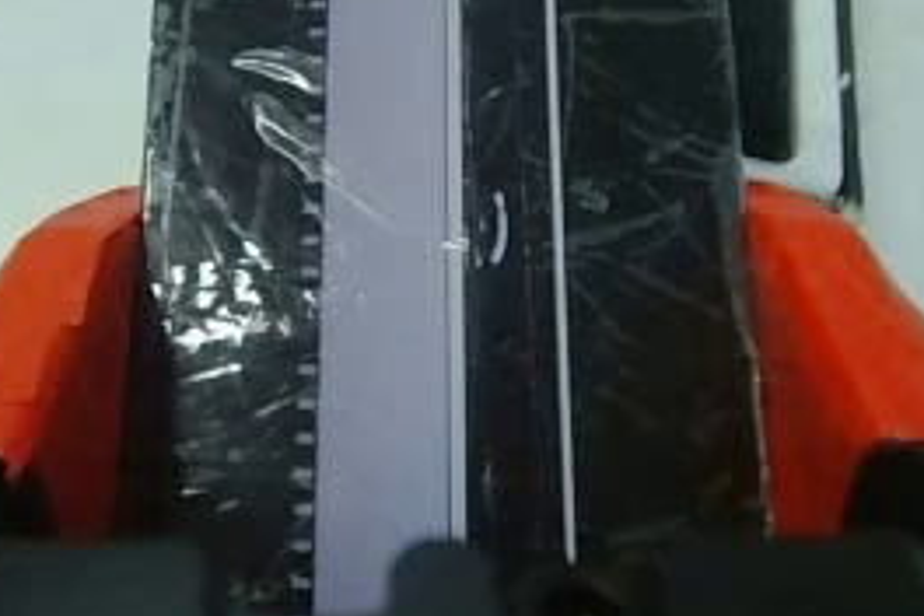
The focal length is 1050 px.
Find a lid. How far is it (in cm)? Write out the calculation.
Pixel: (435, 134)
Edge pixels: (147, 168), (740, 130)
Size in the image = √((740 - 147)² + (168 - 130)²) = 594 px
True size ≈ 6.6 cm
Distance = focal length · true size / size in the image = 1050 · 6.6 / 594 = 11.7 cm
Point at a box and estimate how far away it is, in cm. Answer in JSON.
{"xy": [806, 12], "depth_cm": 18.7}
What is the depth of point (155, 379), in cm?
11.0
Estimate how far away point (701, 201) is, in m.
0.11
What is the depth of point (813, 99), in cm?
17.4
